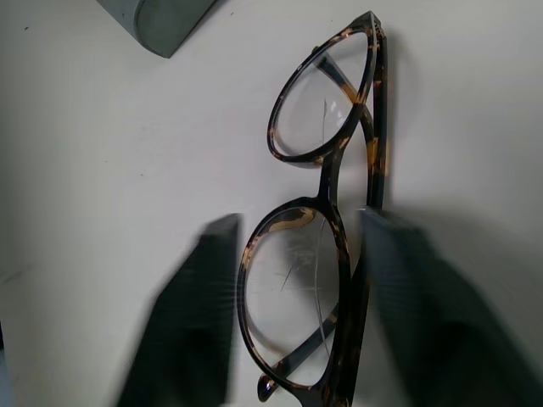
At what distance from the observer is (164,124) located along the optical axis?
16.2 centimetres

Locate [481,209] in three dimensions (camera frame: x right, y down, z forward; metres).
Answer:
(0.063, 0.002, 0.098)

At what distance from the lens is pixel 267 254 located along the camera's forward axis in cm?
12.3

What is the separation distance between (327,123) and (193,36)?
0.304 feet

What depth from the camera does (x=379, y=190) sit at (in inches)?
4.41

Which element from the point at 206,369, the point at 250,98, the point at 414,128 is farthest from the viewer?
the point at 250,98

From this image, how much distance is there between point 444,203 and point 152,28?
144 millimetres

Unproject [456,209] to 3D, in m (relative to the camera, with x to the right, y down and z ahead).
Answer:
(0.057, 0.002, 0.101)

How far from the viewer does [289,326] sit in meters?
0.12

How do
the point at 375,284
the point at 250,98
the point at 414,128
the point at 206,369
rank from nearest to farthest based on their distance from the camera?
the point at 206,369, the point at 375,284, the point at 414,128, the point at 250,98

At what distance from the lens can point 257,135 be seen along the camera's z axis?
0.14 m

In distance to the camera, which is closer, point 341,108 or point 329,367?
point 329,367

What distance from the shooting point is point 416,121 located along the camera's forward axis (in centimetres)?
11.4

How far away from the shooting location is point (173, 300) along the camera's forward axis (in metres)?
0.07

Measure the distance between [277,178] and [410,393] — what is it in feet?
0.28

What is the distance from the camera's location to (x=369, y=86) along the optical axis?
4.57 inches

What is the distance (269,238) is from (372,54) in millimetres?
73

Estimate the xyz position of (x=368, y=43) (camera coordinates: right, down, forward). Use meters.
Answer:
(0.036, -0.057, 0.119)

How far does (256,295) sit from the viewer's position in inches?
4.90

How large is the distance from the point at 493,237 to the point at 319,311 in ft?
0.19

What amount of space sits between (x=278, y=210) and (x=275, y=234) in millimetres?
11

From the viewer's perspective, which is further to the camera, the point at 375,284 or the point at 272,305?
the point at 272,305

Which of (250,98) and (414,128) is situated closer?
(414,128)
